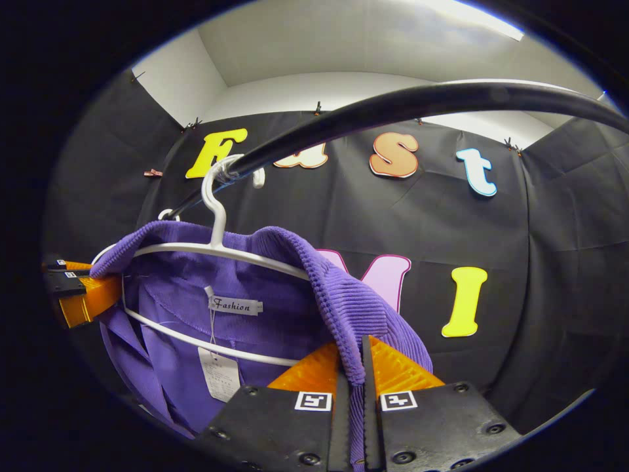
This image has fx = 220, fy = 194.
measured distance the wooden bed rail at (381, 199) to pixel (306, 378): no wooden bed rail visible
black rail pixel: (404, 105)
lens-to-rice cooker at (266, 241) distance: rice cooker not found
